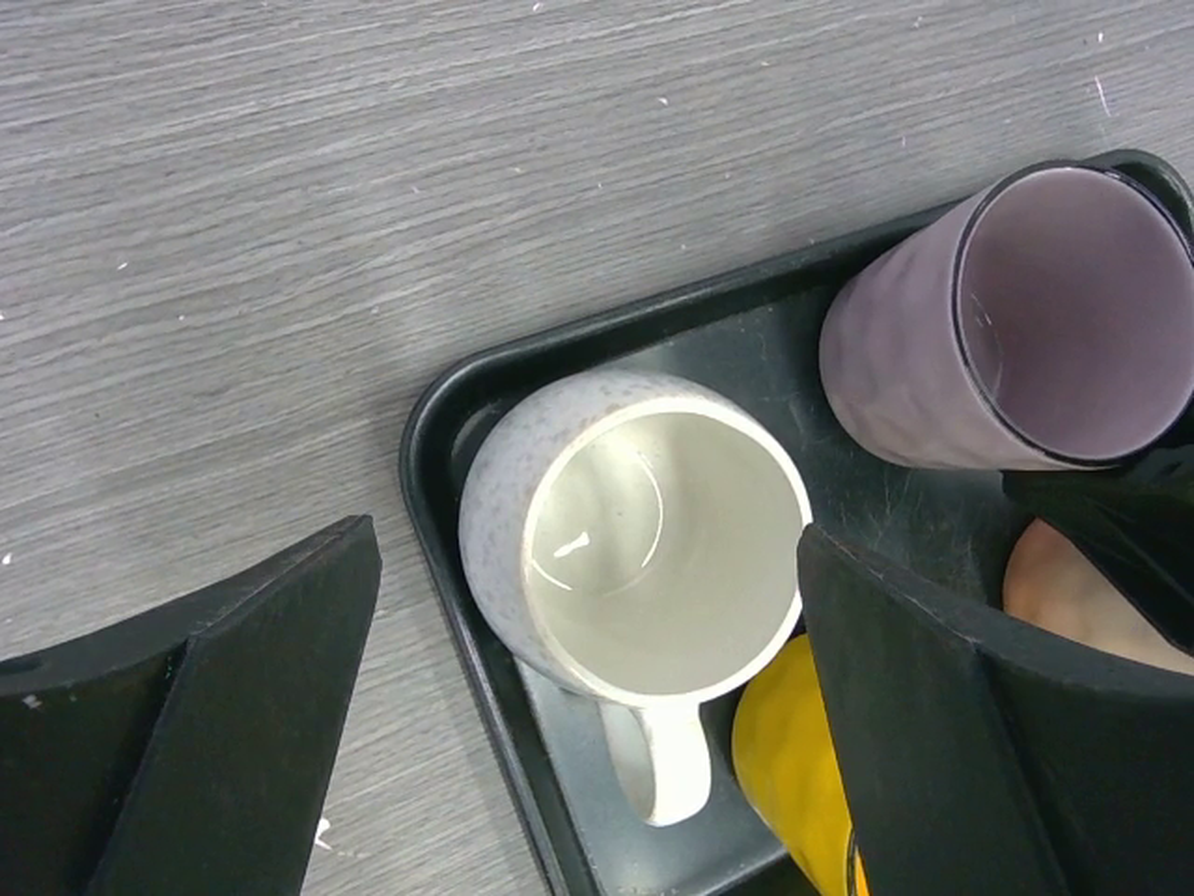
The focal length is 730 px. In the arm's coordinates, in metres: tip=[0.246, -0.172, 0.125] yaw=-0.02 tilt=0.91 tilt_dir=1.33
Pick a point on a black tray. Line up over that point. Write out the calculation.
Black tray: pixel (739, 331)
Going straight down, the gripper lands at: (503, 498)
Gap right in the image ≈ 0.088 m
Gap up in the image ≈ 0.063 m
Image right, in the arm's axes = (cos(yaw), sin(yaw)) = (cos(-0.02), sin(-0.02)) = (1.000, -0.020)
Image up, in the arm's axes = (-sin(yaw), cos(yaw)) = (0.020, 1.000)
Move = gap right × image right + gap up × image up = 0.088 × (1.000, -0.020) + 0.063 × (0.020, 1.000) = (0.089, 0.061) m
Goal = tip + move = (0.246, -0.172) + (0.089, 0.061) = (0.335, -0.111) m
Length of the move = √(0.089² + 0.061²) = 0.108 m
Lined up before the move (within 0.02 m)? 0.108 ≥ 0.02, so no
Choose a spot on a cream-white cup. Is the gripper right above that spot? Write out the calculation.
Cream-white cup: pixel (637, 514)
Going straight down, the gripper lands at: (503, 498)
Gap right in the image ≈ 0.046 m
Gap up in the image ≈ -0.005 m
Image right, in the arm's axes = (cos(yaw), sin(yaw)) = (cos(-0.02), sin(-0.02)) = (1.000, -0.020)
Image up, in the arm's axes = (-sin(yaw), cos(yaw)) = (0.020, 1.000)
Move = gap right × image right + gap up × image up = 0.046 × (1.000, -0.020) + (-0.005) × (0.020, 1.000) = (0.046, -0.006) m
Goal = tip + move = (0.246, -0.172) + (0.046, -0.006) = (0.292, -0.178) m
Length of the move = √(0.046² + (-0.006)²) = 0.046 m
Lined up (within 0.02 m)? 0.046 ≥ 0.02, so no
